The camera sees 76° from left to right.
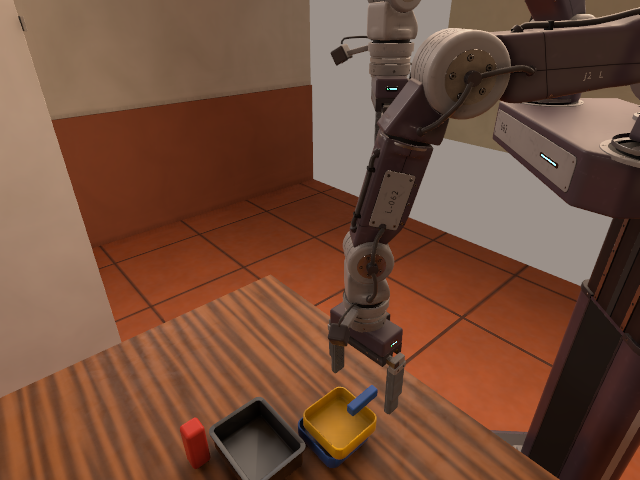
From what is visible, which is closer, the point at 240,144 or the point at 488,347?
the point at 488,347

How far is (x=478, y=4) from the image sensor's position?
458.8cm

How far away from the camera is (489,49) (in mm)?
415

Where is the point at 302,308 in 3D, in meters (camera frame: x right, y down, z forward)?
(-0.045, 0.176, 1.050)

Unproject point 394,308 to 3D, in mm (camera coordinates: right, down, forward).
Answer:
(422, 388, 2314)

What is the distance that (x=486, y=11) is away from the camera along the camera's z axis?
4.549 meters

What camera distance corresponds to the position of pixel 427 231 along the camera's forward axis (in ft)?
10.270

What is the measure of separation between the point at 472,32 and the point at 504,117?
457 mm

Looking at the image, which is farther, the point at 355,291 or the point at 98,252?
the point at 98,252

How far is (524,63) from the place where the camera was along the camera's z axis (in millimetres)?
434

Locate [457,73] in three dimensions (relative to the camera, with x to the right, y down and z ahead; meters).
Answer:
(0.143, -0.173, 0.424)

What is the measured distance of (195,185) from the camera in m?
3.287

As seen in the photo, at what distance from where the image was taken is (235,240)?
3017mm

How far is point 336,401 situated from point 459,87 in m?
0.576

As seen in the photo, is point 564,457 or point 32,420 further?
point 564,457

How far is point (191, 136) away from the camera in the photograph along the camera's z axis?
311.6 cm

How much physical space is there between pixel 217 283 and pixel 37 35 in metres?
1.738

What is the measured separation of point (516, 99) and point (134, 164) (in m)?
2.925

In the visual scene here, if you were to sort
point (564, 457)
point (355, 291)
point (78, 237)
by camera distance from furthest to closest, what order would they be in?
point (78, 237), point (564, 457), point (355, 291)

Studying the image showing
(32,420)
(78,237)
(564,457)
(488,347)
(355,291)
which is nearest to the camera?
(355,291)

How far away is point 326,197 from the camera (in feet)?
12.195

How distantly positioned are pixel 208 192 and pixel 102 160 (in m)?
0.845

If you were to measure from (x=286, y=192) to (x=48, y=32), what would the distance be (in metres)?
2.074
